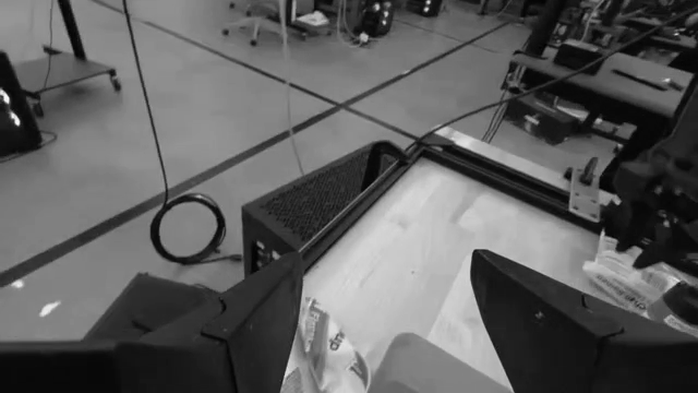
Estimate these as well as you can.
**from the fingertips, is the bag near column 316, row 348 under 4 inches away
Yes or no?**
no

